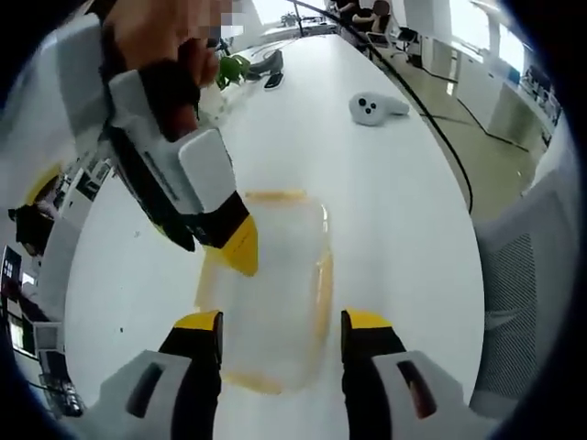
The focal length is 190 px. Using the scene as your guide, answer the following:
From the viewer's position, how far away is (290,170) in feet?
0.96

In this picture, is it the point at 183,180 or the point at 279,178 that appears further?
the point at 279,178

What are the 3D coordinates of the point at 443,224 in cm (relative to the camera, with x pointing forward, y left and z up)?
(19.7, -20.6, -0.3)

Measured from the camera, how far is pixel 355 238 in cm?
22.1

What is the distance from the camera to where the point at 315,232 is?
0.24 meters

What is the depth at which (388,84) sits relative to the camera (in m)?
0.38

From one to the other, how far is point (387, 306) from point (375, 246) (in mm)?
72

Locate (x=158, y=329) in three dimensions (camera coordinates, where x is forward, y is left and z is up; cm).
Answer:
(21.5, 20.3, -16.7)

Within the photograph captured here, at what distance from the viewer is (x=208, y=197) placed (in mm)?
72

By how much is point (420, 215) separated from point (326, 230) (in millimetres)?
129

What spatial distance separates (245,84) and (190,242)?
2.121ft

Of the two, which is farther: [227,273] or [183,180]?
[227,273]

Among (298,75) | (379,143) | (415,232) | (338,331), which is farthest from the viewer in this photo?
(298,75)

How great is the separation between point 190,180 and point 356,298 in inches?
7.60

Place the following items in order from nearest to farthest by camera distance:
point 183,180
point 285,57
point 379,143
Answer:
point 183,180, point 379,143, point 285,57

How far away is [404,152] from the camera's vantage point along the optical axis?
26.3 centimetres

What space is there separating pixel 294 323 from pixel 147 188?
0.19m

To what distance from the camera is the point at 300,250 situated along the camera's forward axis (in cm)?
23.0

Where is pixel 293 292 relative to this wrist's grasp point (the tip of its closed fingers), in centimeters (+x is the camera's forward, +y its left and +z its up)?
(8.4, -0.7, -2.9)

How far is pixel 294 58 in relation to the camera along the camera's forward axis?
62.1cm

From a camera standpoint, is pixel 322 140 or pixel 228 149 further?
pixel 228 149

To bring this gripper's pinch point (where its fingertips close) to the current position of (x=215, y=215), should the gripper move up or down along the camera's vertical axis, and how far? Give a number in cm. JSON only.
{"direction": "up", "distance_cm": 5.3}

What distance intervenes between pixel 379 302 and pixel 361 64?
2.369 feet

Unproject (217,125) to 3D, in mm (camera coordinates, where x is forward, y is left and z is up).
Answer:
(432, 183, 251)

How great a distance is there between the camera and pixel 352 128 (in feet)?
1.02

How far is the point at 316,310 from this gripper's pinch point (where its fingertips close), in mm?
89

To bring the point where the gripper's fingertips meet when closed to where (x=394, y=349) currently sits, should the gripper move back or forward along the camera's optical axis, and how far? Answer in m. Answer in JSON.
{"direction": "back", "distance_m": 0.063}
